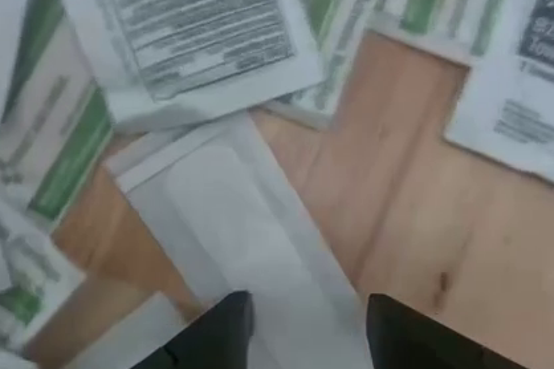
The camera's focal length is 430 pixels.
Is the gripper to the left of the white packet at pixel <550, 110> in the image? yes
What translation of the gripper, in its own frame, lands the fingertips on the green-and-white packet at pixel <37, 155> (centimetres)? left: 5.4 centimetres / up: 4.1 centimetres / back: 1.6 centimetres
i need the depth for the white packet at pixel <550, 110>
Answer in centimetres. 9.7 centimetres
Teleop check: in the wrist view, should I jog up or down to line up with the white packet at pixel <550, 110>, and how far (centimetres)? up: 4.8 centimetres
